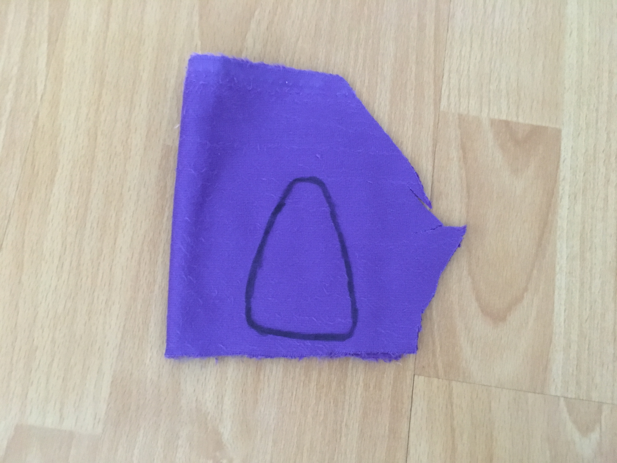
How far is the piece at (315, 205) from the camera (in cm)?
24.3
